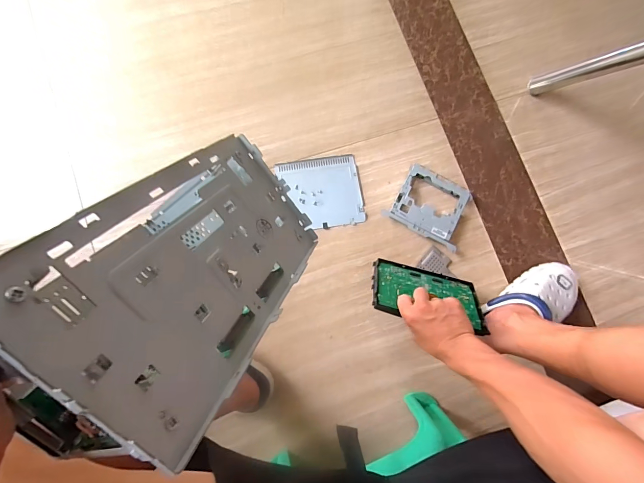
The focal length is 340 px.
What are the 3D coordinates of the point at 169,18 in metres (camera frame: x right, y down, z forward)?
(-0.344, -0.503, 0.761)

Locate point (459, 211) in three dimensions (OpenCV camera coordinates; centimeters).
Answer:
(28.8, -6.4, 70.5)

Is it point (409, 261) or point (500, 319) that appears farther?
point (409, 261)

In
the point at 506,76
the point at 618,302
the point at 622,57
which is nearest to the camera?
the point at 622,57

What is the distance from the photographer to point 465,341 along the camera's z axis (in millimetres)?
462

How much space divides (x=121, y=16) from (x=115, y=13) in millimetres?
13

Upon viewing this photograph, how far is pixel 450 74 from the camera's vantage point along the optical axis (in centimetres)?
76.8

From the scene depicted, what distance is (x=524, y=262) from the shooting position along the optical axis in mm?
723

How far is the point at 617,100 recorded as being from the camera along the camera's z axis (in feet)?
2.447

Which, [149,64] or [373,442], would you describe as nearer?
[373,442]

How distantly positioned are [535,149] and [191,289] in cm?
83.1

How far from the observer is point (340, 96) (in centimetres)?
74.9

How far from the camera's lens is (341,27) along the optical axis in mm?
773

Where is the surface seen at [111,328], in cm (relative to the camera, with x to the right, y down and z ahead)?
(-9.1, 3.8, 14.6)

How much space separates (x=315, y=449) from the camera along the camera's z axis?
2.047 ft

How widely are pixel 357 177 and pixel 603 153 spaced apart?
0.560m

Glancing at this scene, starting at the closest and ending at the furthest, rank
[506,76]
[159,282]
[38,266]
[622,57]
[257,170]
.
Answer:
[38,266], [159,282], [257,170], [622,57], [506,76]

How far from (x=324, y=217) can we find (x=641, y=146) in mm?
731

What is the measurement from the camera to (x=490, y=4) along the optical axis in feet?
2.608

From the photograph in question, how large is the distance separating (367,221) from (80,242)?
60.3 cm

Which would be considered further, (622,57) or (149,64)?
(149,64)

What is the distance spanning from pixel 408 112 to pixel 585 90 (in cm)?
39.0

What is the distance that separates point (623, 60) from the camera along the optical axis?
57.4cm
